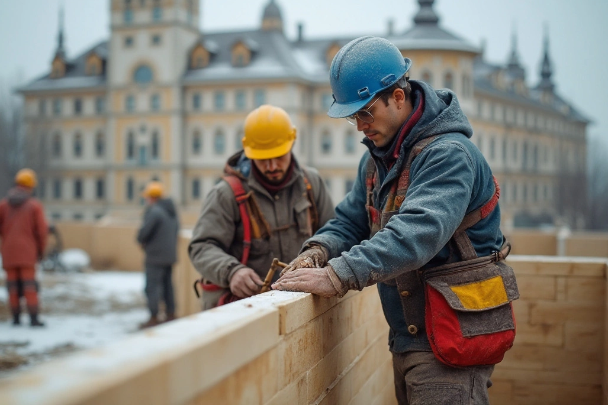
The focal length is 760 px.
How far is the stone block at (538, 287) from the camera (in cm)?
587.9
